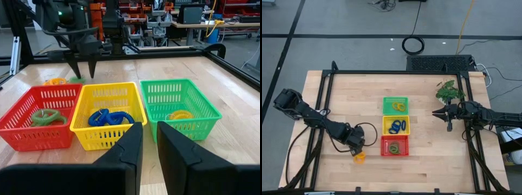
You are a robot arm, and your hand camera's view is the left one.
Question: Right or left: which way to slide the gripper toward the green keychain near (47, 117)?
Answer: Left, I think.

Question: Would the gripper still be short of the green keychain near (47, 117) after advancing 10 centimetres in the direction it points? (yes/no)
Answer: Yes.

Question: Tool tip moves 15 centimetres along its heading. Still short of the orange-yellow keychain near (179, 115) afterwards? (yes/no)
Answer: Yes.

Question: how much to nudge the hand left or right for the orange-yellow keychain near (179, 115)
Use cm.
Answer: Around 7.8 centimetres right.

